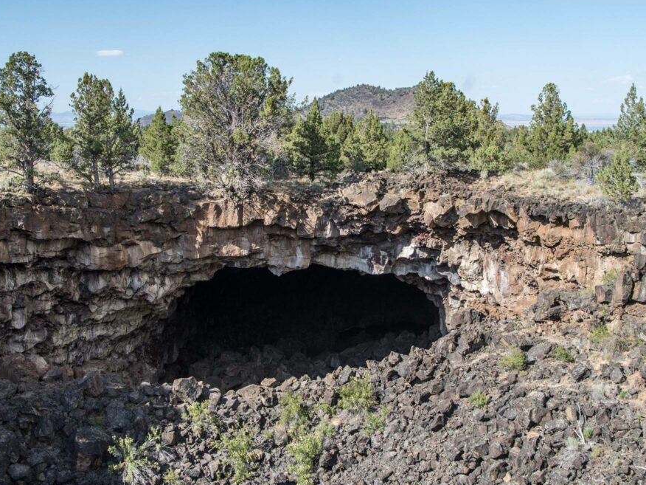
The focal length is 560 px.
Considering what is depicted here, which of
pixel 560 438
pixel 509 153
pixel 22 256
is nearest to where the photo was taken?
pixel 560 438

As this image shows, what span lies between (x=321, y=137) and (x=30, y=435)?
2120 centimetres

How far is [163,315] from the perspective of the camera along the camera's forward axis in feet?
105

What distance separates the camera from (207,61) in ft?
95.3

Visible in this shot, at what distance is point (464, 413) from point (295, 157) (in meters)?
17.4

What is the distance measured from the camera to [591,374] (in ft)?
75.7

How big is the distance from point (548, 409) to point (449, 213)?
11.0 m

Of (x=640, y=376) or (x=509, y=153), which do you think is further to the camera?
(x=509, y=153)

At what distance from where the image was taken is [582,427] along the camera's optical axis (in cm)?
2081

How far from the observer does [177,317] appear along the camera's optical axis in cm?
3506

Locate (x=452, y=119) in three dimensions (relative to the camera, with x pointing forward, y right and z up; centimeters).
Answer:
(3230, 742, 706)

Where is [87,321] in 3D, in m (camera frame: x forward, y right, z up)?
(29.01, -12.18, -4.08)

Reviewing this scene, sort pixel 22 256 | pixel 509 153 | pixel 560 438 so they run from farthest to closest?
pixel 509 153, pixel 22 256, pixel 560 438

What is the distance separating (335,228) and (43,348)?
16.0 metres

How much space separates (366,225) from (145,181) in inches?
497

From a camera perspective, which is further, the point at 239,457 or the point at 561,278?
the point at 561,278

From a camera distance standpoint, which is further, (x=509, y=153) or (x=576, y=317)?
(x=509, y=153)

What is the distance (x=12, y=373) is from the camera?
83.1 ft

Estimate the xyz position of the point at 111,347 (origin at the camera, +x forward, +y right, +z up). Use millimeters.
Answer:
(30594, -11516, -5706)

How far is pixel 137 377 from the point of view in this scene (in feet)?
98.6

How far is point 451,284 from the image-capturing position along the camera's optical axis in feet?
105

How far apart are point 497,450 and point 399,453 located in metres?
3.62

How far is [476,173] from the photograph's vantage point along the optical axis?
33562 millimetres
